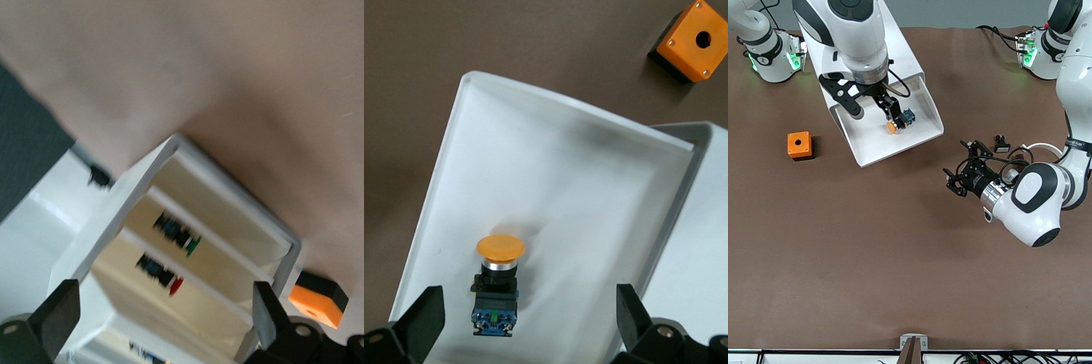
Estimate how far from the lens the button at (494,284) is. Answer in a sentence.

I'd estimate 0.229 m.

Which object has the greater depth, the surface at (446,134) or the surface at (419,208)? Tell me briefly.

Looks like the surface at (419,208).

So is the surface at (483,89) further from the camera than 0.4 m, would you say? (Y/N)

N

Distance from the button at (494,284) to the surface at (692,269)? Tell me briefly.

Estimated: 0.144 m.

I need the depth offset of the surface at (695,14) relative to the surface at (692,269), please. Tell me briefly.

Roughly 0.181 m.

What's the range from the camera to the surface at (382,99)? Tell me briefly.

About 0.426 m from the camera.

How far into the scene is the surface at (369,197), counting from the camera? Tell me briefly.

Somewhere near 0.451 m.

